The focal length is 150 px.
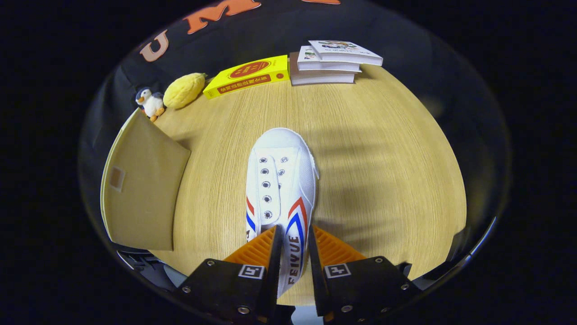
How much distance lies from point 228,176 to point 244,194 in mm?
51

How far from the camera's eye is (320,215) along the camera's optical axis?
7.15 inches

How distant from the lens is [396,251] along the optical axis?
0.13 metres

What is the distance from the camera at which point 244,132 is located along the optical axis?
0.888 feet

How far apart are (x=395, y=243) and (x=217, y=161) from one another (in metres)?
0.33

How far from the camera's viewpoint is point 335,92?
291mm

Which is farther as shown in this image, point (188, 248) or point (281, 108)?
point (281, 108)

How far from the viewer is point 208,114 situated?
1.090ft

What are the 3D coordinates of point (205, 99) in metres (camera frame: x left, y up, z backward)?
(0.294, 0.263, -0.380)

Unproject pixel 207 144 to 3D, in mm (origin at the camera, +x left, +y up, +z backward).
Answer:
(187, 58, -277)

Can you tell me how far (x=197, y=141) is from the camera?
29.0cm

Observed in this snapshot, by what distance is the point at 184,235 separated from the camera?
192 mm

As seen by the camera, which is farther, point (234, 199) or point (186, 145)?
point (186, 145)

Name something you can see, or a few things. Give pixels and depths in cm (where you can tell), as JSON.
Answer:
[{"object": "yellow book", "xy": [248, 76], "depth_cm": 31.6}, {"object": "white canvas shoe", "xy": [279, 180], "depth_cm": 16.5}, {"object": "yellow plush lemon", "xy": [184, 89], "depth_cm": 31.9}, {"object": "small penguin toy", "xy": [150, 102]}, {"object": "tan storage box", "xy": [140, 189]}]

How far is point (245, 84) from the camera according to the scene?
1.107 ft

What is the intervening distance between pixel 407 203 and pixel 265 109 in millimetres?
331

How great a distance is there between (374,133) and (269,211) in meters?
0.22

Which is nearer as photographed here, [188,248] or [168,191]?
[188,248]
